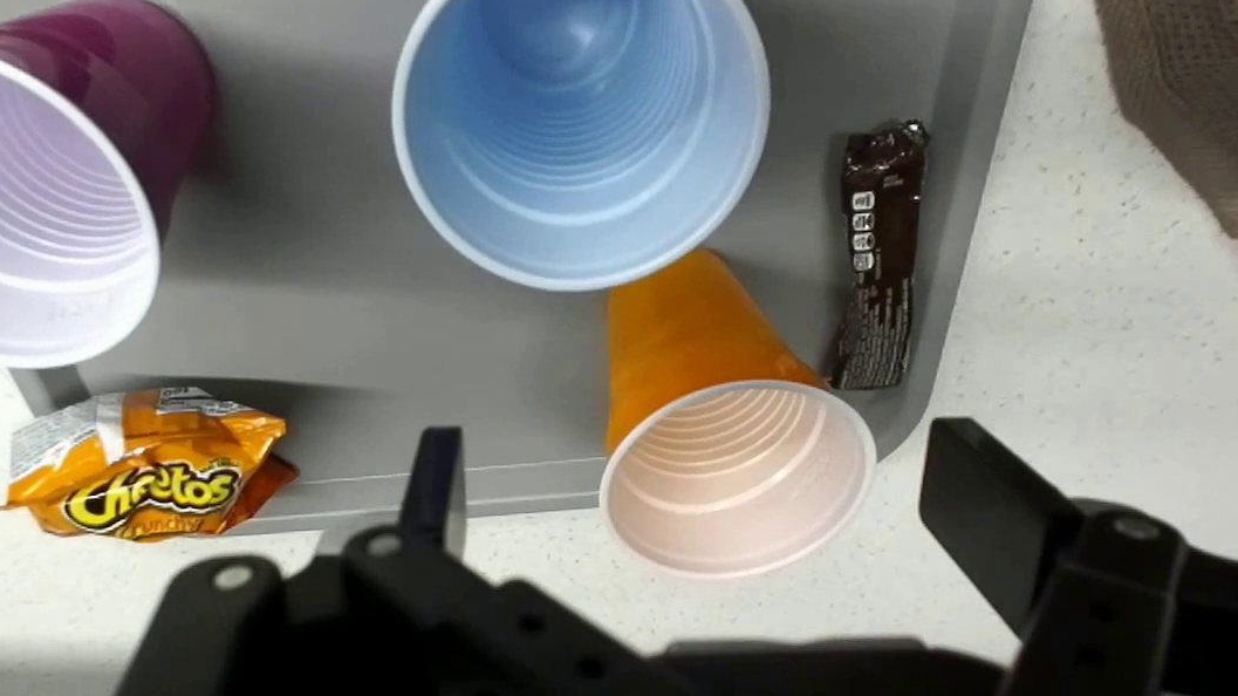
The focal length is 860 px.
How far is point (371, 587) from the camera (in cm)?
10.8
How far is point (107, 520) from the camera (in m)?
0.353
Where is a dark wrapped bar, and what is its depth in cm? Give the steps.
Location: (877, 257)
Edge pixels: (865, 390), (887, 124)
Apparent size = √((887 - 865)² + (390 - 124)²) = 267 px
True size ≈ 11.7 cm
Depth = focal length · true size / apparent size = 860 · 11.7 / 267 = 37.7 cm
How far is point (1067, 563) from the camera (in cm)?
10.9
